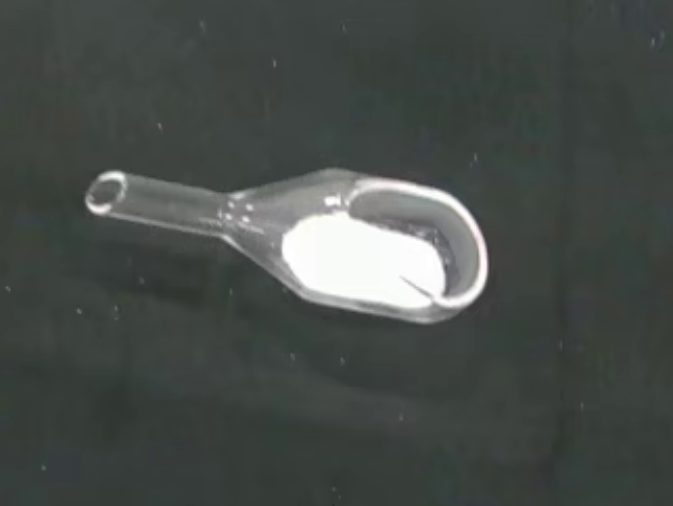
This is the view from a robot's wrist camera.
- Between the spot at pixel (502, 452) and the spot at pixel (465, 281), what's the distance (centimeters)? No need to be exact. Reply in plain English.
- A straight line from the spot at pixel (502, 452) to the spot at pixel (465, 281) would be 5 cm long.
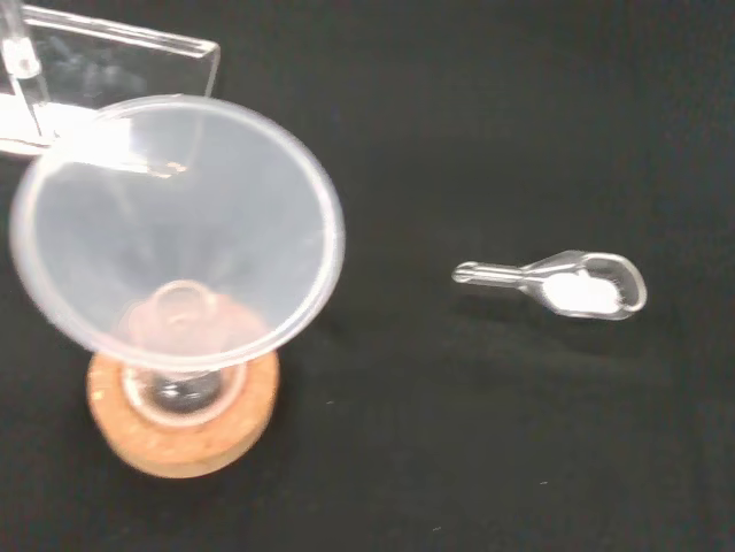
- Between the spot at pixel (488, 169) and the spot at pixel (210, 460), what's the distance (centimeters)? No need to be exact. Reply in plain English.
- A straight line from the spot at pixel (488, 169) to the spot at pixel (210, 460) would be 24 cm long.
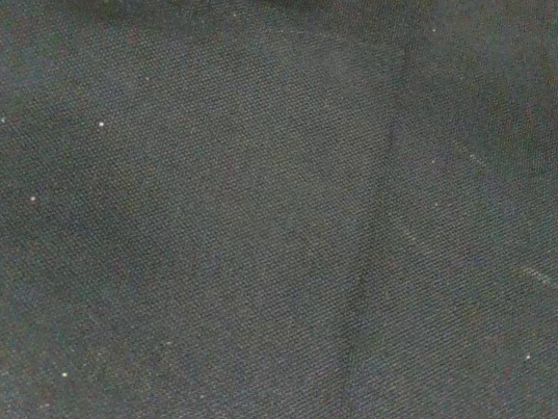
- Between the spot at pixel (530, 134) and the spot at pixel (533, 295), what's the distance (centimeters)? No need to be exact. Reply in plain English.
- A straight line from the spot at pixel (530, 134) to the spot at pixel (533, 295) would be 4 cm long.
